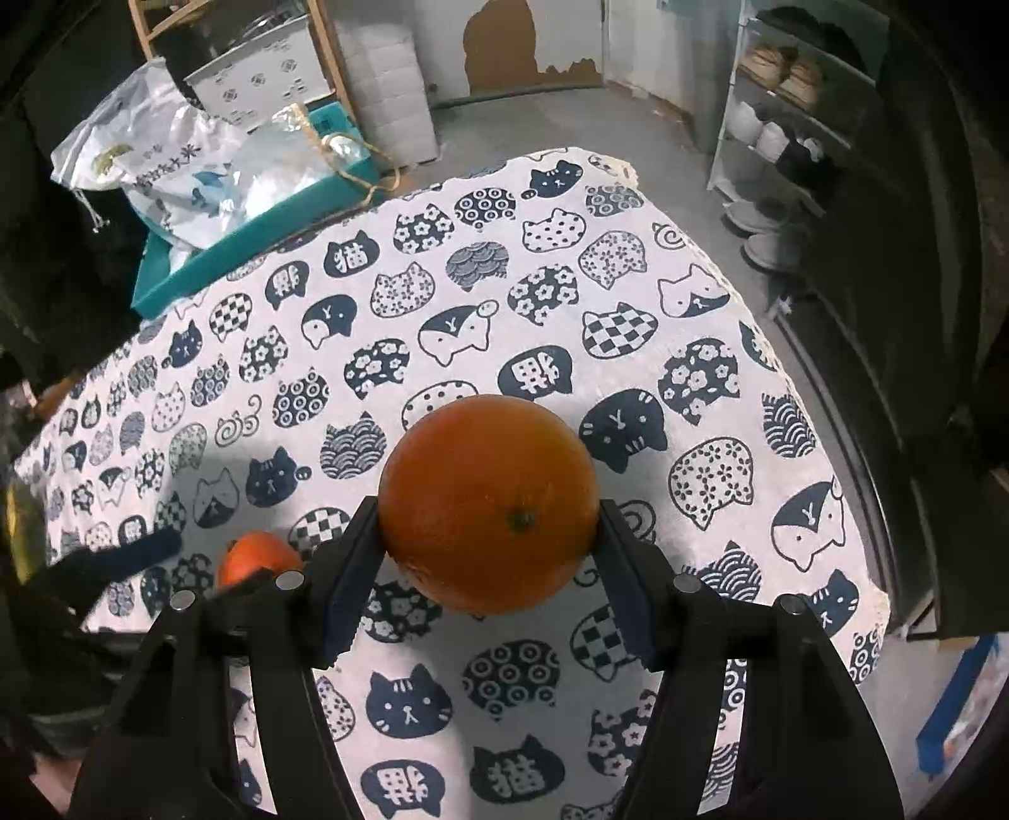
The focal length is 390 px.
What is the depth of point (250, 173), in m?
0.34
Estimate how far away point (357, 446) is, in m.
0.20
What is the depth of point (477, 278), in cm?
23.0
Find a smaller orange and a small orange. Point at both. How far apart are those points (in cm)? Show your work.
Smaller orange: at (257, 550), depth ≈ 14.7 cm
Small orange: at (489, 494), depth ≈ 9.1 cm
Gap in the image plane ≈ 11.4 cm
Depth gap = 14.7 − 9.1 = 5.6 cm
Straight-line distance = √(gap in the image plane² + depth gap²) = √(11.4² + 5.6²) = 12.7 cm
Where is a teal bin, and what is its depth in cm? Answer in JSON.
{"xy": [236, 246], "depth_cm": 34.5}
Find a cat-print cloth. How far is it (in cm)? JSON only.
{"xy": [264, 402], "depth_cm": 22.0}
